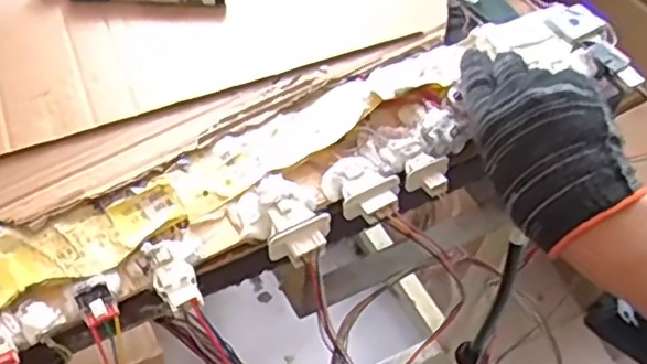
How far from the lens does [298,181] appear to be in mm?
476

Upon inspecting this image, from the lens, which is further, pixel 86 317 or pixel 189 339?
pixel 189 339

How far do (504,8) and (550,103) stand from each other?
0.225 metres

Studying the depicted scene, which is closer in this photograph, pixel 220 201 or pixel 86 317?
pixel 86 317

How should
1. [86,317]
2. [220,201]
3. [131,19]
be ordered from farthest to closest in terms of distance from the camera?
[131,19]
[220,201]
[86,317]

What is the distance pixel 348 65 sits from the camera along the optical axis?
53.6 centimetres

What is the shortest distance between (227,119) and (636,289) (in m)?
0.279

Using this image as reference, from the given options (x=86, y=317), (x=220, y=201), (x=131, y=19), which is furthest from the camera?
(x=131, y=19)

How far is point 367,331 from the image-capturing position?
4.109 ft

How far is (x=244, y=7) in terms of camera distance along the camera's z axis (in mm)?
573

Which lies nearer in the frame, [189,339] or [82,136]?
[82,136]

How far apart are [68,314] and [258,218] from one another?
0.135 m

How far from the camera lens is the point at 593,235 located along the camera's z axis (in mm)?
402

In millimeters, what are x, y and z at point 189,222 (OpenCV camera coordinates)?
(-90, 27, 455)

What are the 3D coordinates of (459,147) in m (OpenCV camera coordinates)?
(0.093, -0.024, 0.503)

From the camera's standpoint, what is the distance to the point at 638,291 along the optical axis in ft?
1.331

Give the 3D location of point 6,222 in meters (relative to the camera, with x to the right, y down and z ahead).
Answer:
(-0.211, 0.027, 0.441)

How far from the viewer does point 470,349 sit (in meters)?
0.712

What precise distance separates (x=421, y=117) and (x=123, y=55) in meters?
0.233

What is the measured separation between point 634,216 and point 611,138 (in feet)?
0.167

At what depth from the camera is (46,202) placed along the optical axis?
44.9cm

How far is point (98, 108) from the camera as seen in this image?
50.2 centimetres

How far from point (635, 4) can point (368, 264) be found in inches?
36.22
